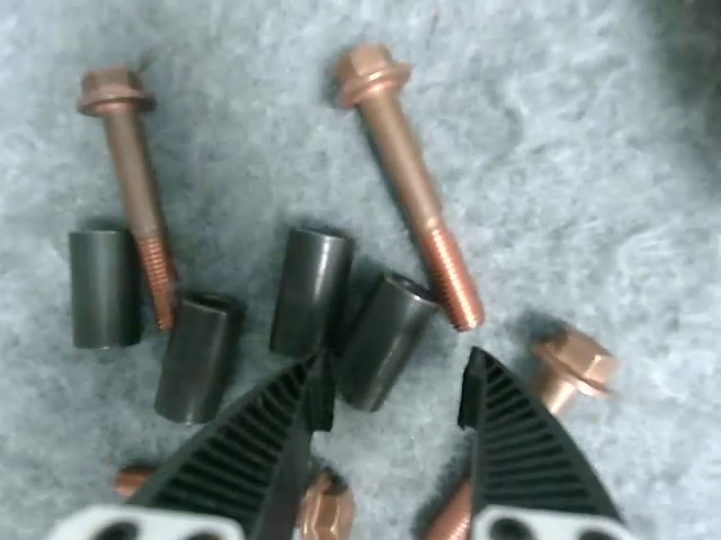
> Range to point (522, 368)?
I'd say 5.1 inches.
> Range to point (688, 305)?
I'd say 4.7 inches.
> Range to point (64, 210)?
I'd say 6.0 inches.
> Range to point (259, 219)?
I'd say 5.5 inches.
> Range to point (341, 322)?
I'd say 5.4 inches.
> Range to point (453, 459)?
I'd say 5.3 inches.
